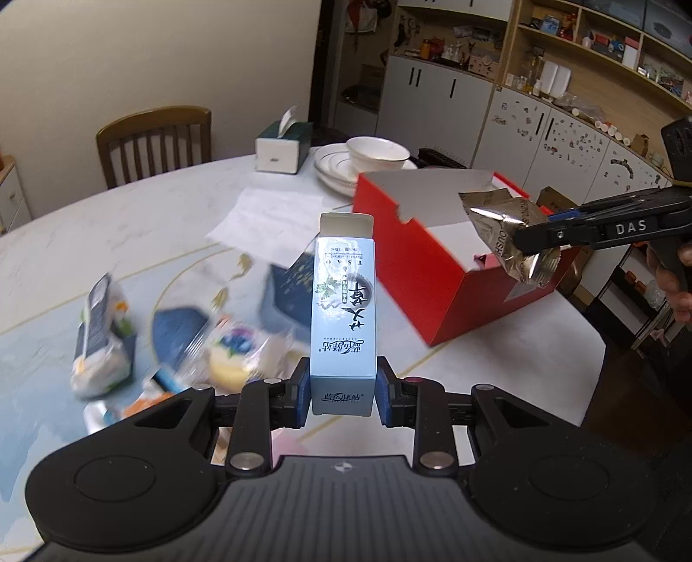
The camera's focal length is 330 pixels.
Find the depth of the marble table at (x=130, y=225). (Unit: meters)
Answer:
0.438 meters
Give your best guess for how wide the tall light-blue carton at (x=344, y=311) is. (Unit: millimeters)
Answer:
28 millimeters
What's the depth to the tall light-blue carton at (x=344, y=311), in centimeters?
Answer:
14.2 centimeters
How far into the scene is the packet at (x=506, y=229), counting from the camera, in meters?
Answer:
0.208 meters
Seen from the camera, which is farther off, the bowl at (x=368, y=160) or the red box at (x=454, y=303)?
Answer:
The bowl
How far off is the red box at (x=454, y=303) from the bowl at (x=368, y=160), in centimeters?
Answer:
31.5 centimeters
